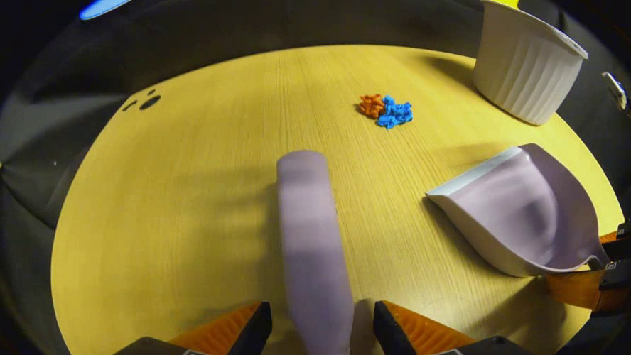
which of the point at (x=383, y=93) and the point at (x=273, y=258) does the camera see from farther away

the point at (x=383, y=93)

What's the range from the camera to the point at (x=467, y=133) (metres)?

roughly 0.246 m

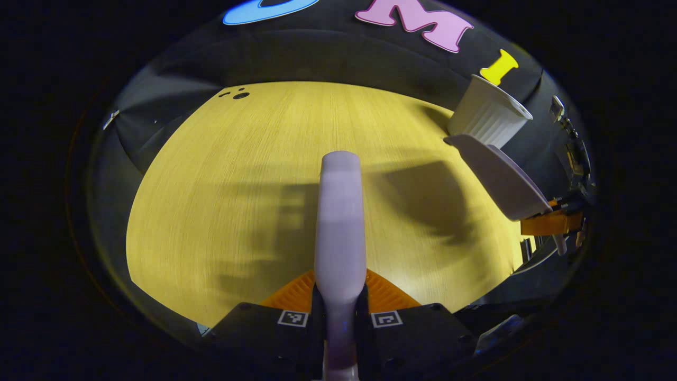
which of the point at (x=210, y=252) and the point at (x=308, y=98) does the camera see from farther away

the point at (x=308, y=98)

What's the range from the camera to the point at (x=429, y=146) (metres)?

roughly 0.358 m

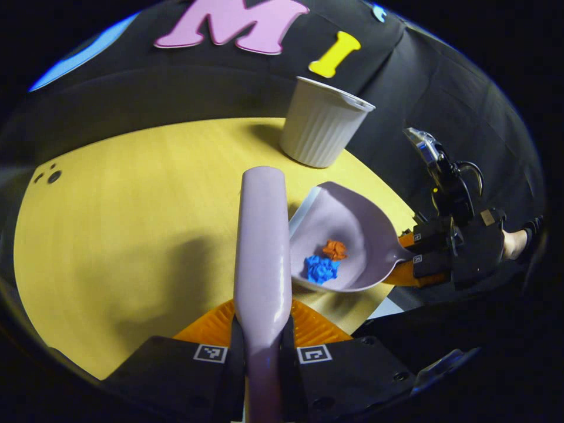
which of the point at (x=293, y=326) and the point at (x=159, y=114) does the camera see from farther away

the point at (x=159, y=114)

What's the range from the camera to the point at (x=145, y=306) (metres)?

roughly 0.146 m

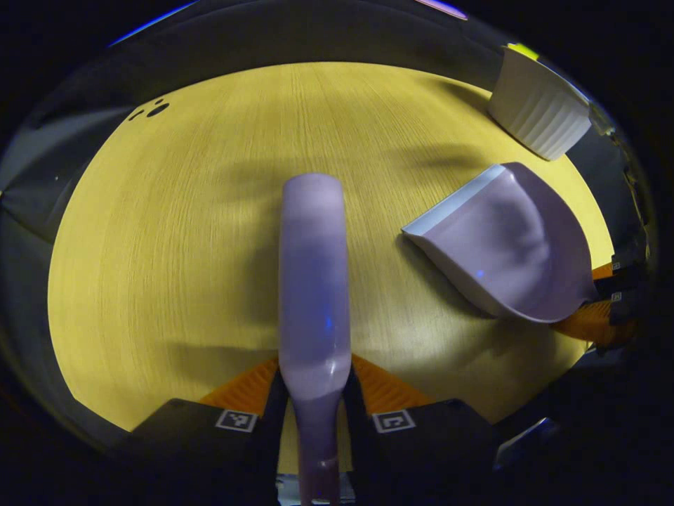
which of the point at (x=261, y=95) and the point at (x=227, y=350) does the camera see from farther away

the point at (x=261, y=95)

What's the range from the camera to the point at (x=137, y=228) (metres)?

roughly 0.175 m

